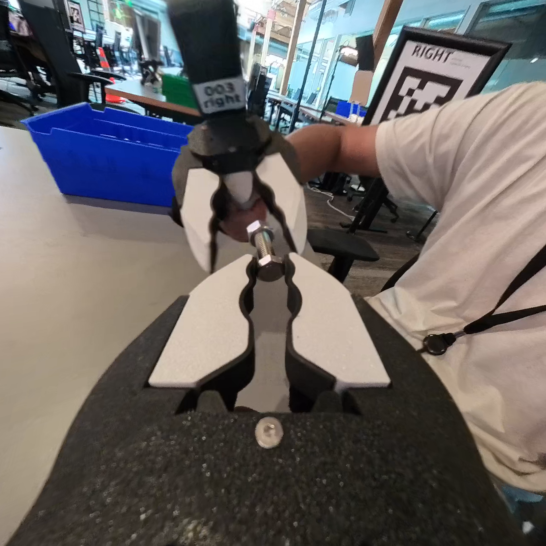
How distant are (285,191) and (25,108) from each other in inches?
164.97

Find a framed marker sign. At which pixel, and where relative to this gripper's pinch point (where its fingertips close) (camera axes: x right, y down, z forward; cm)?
[428, 76], offset (39.6, -48.8, 43.7)

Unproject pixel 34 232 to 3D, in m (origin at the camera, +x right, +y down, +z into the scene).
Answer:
(-0.309, -0.052, 0.297)

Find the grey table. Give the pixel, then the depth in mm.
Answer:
[74, 280], 255 mm

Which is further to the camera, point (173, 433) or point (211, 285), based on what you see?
point (211, 285)

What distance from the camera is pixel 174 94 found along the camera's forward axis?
1.382 metres

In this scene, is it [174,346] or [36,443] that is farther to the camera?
[36,443]

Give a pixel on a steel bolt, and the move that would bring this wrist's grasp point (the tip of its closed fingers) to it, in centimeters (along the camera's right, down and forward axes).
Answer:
(264, 248), offset (-0.4, -0.5, -1.0)

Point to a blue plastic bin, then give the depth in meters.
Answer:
(112, 153), 0.339 meters

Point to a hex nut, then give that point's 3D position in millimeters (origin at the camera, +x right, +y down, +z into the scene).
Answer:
(256, 229), at (-10, -28, 145)

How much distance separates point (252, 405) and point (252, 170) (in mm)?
209

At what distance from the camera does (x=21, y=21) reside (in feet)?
8.181

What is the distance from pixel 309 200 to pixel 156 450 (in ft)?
9.456

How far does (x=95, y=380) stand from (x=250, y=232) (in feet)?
0.586

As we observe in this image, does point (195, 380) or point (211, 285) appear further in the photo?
point (211, 285)

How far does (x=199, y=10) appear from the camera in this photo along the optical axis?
134 mm

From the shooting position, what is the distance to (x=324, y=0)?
2710mm

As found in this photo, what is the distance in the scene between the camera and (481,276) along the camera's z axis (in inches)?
12.73

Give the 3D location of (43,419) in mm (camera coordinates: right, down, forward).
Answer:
(-162, 104, 162)

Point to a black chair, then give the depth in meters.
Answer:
(339, 248), 0.557 meters

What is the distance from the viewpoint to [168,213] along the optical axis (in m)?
0.408

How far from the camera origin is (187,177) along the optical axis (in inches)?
7.30

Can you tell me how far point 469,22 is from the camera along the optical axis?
3.068m
